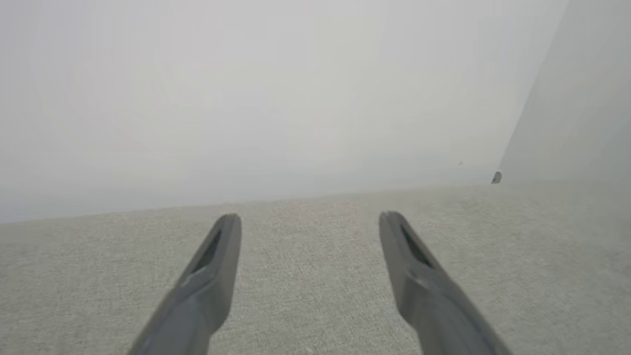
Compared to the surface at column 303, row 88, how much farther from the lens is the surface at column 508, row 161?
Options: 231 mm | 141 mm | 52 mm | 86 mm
231 mm
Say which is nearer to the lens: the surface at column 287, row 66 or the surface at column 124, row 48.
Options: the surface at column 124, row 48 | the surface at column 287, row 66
the surface at column 124, row 48
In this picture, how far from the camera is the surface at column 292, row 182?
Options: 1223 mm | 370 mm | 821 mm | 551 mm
551 mm
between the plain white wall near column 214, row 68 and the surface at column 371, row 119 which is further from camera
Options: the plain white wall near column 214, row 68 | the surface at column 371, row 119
the surface at column 371, row 119
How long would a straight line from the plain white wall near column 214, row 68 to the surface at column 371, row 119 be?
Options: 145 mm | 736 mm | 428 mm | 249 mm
249 mm
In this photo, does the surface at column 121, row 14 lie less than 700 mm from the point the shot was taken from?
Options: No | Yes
Yes
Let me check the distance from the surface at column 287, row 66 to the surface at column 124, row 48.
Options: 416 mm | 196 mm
196 mm
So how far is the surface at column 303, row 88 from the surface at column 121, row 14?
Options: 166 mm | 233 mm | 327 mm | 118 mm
233 mm
